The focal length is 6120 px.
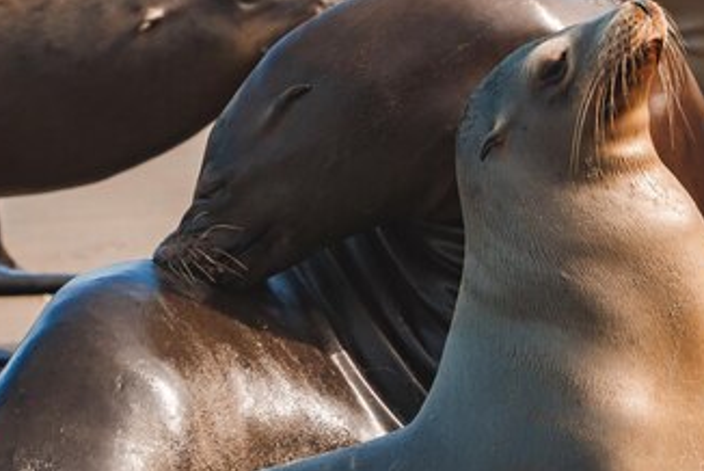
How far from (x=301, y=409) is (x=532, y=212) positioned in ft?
4.87

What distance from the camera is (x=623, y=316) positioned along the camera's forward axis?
8513mm

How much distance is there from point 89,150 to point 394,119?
4.47 m

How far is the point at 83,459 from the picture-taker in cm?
974

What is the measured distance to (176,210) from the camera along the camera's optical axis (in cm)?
1639

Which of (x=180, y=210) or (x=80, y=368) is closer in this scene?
(x=80, y=368)

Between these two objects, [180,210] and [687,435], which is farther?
[180,210]

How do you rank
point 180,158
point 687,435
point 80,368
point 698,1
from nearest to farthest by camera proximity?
point 687,435, point 80,368, point 698,1, point 180,158

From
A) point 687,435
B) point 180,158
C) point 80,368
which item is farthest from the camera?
point 180,158

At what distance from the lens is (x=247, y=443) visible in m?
10.0

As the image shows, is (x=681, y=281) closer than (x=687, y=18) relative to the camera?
Yes

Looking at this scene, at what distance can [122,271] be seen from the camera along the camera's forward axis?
10.5m

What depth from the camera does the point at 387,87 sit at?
10.6m

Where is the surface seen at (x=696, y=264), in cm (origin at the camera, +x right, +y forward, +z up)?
(48, 861, -4)

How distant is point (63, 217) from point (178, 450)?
7.17 metres

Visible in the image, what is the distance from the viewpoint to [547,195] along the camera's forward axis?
8.81m

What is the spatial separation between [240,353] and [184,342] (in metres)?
0.13

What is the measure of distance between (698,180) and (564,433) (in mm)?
2175

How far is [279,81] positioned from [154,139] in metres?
4.18

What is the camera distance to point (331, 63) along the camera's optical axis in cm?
1077

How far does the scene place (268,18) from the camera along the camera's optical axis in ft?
48.2

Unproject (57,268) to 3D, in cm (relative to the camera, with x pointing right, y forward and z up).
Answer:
(-77, 1593, -9)

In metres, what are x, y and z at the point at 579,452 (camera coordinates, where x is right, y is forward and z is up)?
(0.31, 8.26, -0.29)
